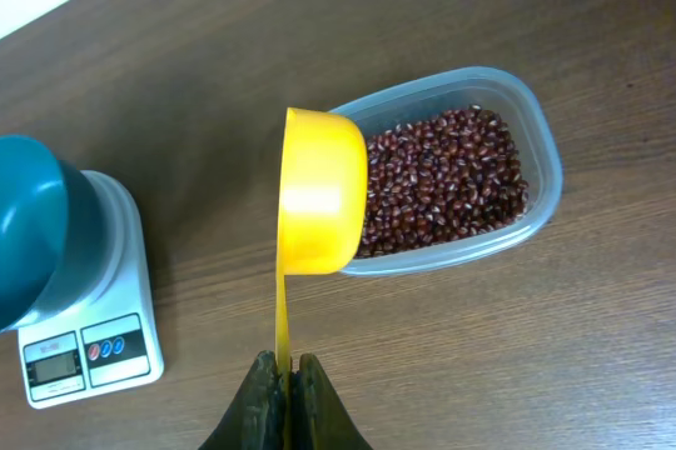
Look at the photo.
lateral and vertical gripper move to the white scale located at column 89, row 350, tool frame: left 8 inches; down 8 inches
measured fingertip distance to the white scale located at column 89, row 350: 14 inches
